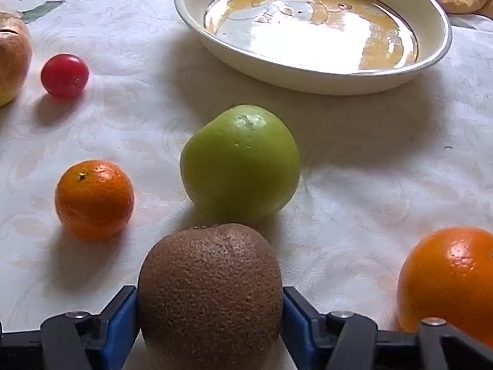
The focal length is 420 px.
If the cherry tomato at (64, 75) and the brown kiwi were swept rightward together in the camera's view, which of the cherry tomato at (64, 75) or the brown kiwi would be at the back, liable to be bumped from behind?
The cherry tomato
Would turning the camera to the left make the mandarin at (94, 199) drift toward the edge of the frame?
No
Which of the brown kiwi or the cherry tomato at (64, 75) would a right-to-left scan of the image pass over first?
The brown kiwi
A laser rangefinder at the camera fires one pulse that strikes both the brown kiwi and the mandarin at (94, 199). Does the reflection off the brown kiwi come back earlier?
Yes
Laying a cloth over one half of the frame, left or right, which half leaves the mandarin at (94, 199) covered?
Left
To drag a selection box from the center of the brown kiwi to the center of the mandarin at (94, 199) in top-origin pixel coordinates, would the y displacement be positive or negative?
Negative
